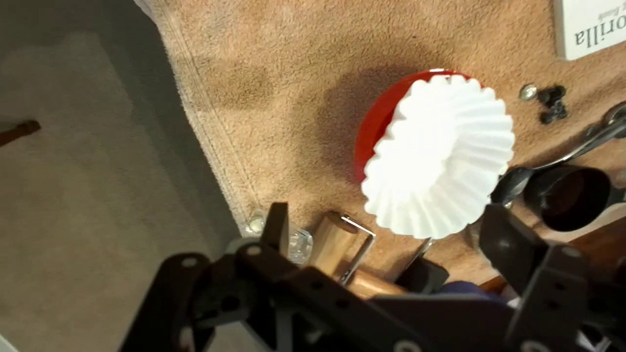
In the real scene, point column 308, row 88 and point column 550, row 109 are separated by 10.7 inches, point to point.
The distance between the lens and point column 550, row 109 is 15.6 inches.
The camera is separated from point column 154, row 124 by 42.3 inches.
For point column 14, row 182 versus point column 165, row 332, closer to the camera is point column 165, row 332.
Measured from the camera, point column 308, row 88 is 13.7 inches away.
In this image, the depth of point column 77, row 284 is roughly 47.7 inches.
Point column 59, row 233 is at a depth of 45.2 inches.
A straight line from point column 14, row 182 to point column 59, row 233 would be 7.8 inches long.
